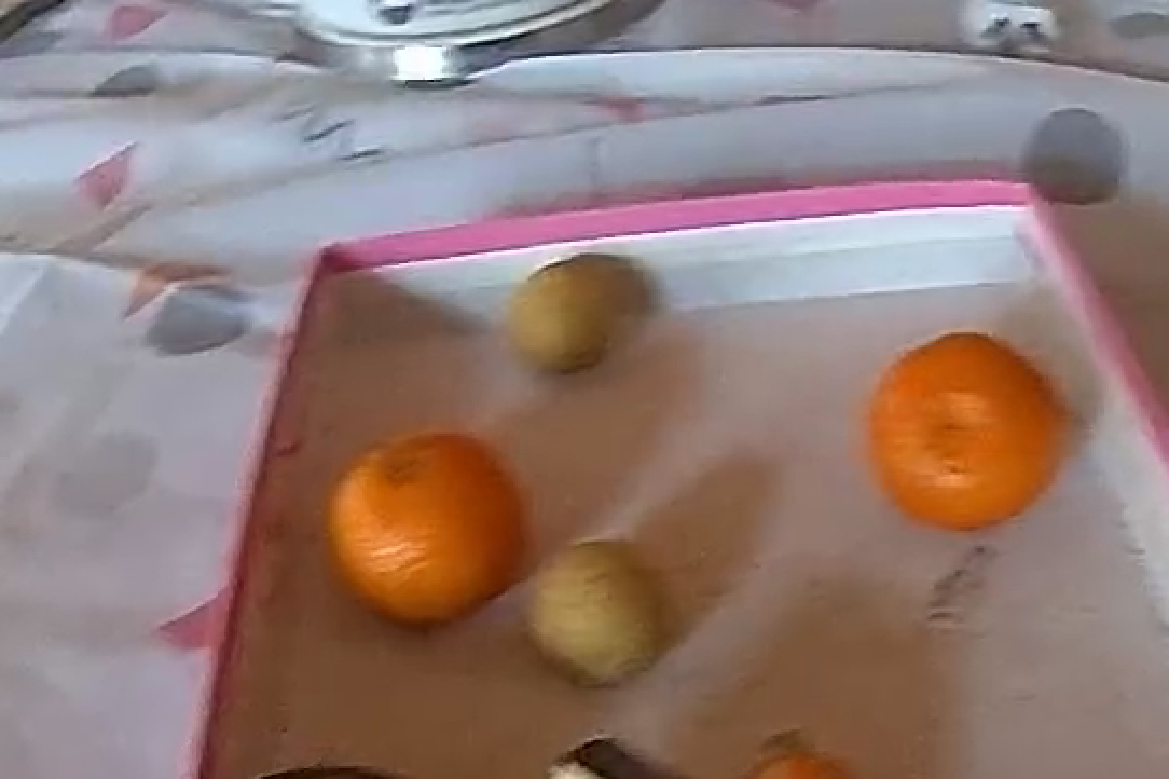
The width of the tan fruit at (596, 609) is 2.8 cm.
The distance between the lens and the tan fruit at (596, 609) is 24.7 cm.
